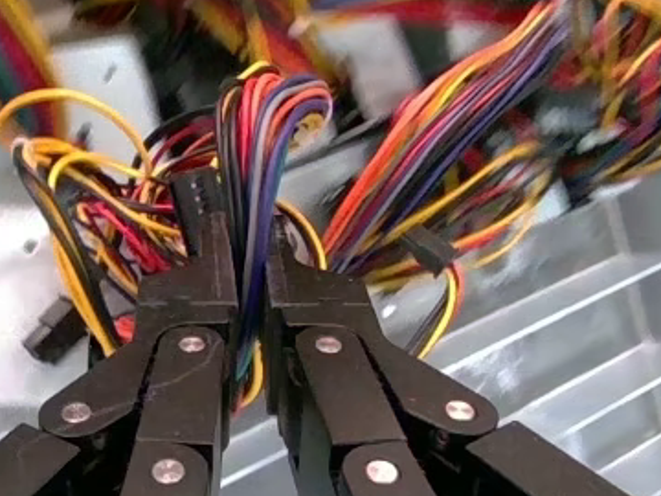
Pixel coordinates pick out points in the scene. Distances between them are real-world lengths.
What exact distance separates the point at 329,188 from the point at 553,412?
12.71 inches

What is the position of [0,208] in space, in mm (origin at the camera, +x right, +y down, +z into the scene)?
(-117, -14, 271)

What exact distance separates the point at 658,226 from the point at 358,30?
14.02 inches

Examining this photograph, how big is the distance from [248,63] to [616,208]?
1.347 feet

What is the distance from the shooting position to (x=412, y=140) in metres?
0.294

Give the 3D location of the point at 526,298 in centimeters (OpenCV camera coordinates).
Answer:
(13.3, 3.5, 59.3)

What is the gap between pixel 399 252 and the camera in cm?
31.1

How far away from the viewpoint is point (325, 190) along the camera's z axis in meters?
0.343

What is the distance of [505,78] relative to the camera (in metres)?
0.303

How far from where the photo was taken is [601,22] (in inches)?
14.53

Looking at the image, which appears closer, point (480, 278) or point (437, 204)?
point (437, 204)

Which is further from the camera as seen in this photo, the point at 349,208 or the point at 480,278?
the point at 480,278

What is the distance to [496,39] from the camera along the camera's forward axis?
1.117 ft

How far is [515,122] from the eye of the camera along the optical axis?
0.349 metres

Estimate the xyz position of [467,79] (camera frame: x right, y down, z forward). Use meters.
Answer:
(0.048, -0.061, 0.301)

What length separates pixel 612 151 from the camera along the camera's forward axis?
1.246ft

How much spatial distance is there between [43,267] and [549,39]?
205 millimetres

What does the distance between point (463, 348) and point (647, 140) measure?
22.5 centimetres

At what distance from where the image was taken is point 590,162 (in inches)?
15.30

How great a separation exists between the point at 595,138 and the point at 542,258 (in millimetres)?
225

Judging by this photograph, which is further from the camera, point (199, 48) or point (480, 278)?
point (480, 278)
